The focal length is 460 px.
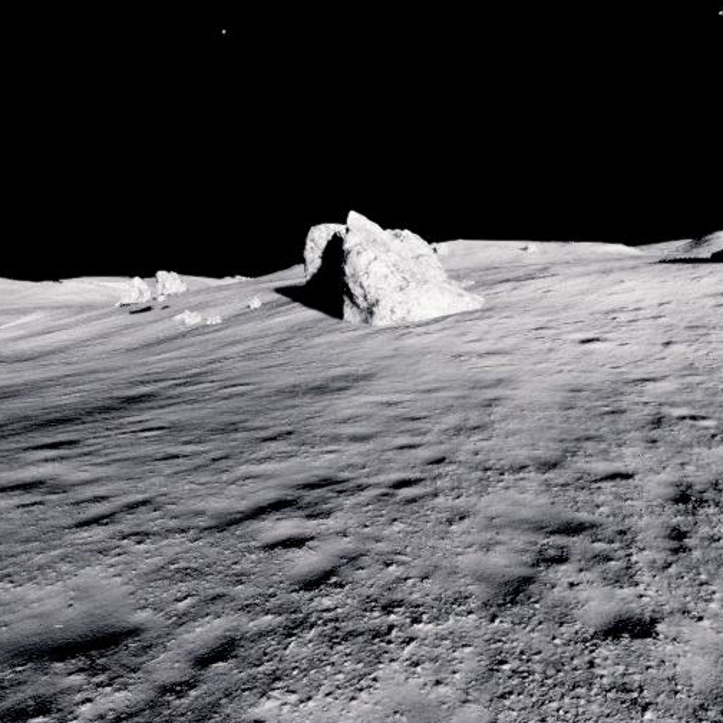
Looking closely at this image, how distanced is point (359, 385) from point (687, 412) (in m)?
9.54

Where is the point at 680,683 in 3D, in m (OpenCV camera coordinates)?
(2.69, 2.70, 3.73)

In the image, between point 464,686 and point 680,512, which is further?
point 680,512

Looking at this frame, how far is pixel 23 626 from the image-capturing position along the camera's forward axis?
5105mm

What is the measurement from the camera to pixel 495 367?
16592 mm

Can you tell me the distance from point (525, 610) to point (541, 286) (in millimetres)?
29708

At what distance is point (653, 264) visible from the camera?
3397cm

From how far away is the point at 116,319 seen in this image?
66.0 meters

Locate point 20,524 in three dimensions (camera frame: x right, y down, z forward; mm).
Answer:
(-5238, 2512, 7639)

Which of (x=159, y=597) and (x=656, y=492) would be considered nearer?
(x=159, y=597)

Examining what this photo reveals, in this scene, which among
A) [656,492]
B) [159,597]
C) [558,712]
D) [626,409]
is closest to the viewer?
[558,712]

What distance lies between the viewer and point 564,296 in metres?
28.1

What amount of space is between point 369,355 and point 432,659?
664 inches

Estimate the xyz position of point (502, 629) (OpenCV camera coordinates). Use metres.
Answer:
(1.40, 2.62, 4.48)

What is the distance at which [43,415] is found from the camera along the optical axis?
16.6m

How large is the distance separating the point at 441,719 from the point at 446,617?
116 cm

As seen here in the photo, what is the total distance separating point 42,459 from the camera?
11135 mm

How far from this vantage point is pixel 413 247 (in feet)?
126

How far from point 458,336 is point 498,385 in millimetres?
8160

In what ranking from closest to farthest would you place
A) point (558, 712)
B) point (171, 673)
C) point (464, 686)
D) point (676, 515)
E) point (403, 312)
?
point (558, 712)
point (464, 686)
point (171, 673)
point (676, 515)
point (403, 312)

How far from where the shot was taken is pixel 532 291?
1185 inches

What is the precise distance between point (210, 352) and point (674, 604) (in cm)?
2742

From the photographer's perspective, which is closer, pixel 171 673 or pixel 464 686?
pixel 464 686
